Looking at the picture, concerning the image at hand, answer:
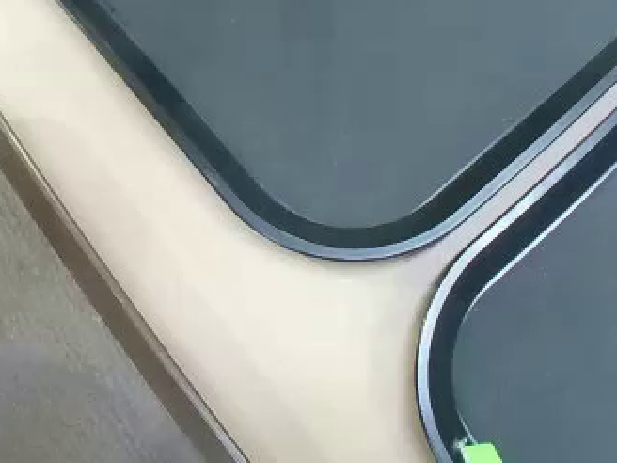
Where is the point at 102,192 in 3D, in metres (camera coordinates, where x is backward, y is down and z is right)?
(-0.255, -0.015, -0.079)

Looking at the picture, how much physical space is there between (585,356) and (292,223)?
0.390ft

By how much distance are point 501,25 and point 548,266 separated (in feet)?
0.316

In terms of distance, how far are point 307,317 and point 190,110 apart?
0.091 m

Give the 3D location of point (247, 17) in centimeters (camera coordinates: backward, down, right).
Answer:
(-26.4, -8.6, -2.3)

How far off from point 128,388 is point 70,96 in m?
0.120

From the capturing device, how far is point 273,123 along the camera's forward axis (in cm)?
25.6

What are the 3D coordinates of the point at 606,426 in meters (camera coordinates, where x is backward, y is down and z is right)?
(-0.229, 0.070, 0.111)

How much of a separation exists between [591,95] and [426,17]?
7.2 centimetres

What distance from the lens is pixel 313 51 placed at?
26.0 centimetres

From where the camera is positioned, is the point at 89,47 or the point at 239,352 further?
the point at 89,47

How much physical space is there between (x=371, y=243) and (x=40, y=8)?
176mm

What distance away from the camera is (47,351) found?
0.245m

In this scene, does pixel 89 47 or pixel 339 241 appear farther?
pixel 89 47

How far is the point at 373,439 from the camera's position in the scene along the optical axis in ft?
0.766

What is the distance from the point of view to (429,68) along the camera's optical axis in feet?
0.840

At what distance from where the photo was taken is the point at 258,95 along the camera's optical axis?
258mm

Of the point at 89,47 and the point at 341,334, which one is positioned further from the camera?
the point at 89,47

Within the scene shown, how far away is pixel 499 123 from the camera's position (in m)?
0.251

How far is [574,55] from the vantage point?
0.254 meters

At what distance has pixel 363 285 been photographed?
0.243 meters
